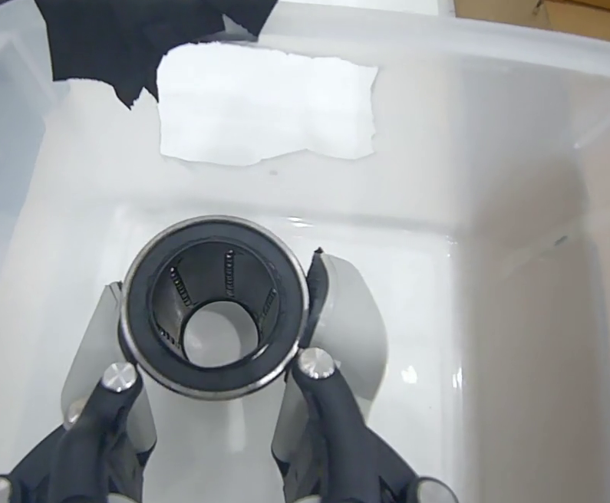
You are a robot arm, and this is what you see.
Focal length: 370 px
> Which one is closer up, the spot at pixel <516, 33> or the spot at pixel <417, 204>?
spot at pixel <516, 33>
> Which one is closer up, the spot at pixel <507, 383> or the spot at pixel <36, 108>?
spot at pixel <36, 108>
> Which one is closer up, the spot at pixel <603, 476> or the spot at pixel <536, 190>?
spot at pixel <603, 476>
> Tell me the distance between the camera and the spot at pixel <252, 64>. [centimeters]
11.0
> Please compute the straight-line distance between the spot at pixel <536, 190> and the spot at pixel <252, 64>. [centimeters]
11.3
